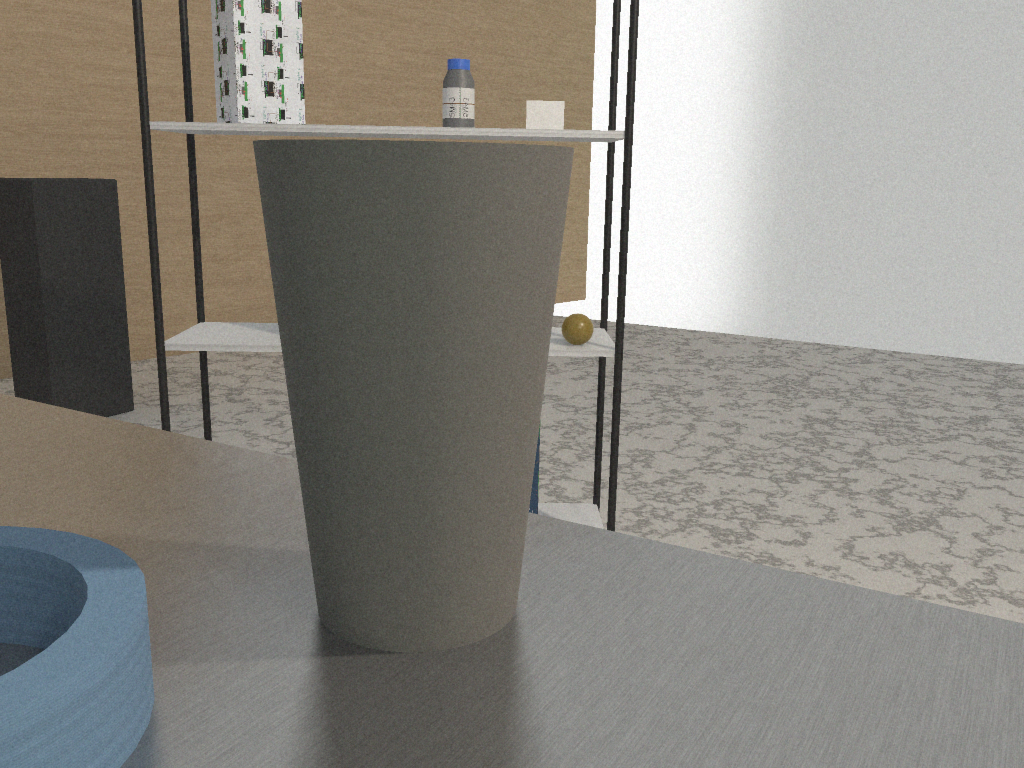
Q1. Please determine how far apart the spot at (21, 81) and the cup at pixel (414, 370) are.
A1. 147.4 in

Q2. Would the cup at pixel (414, 370) be more than 20 in from the camera in this shot? Reply YES or NO.
A2. NO

Q3. How far into the scene is the spot at (381, 199), counting from the camera?
A3. 7.0 in

Q4. Report the depth value at the spot at (94, 652).
A4. 6.4 in

Q5. How far away from the viewer does the spot at (1009, 590) sit?
A5. 72.2 in

Q6. Estimate how far from the lens the spot at (4, 366) is.
A6. 135.6 in

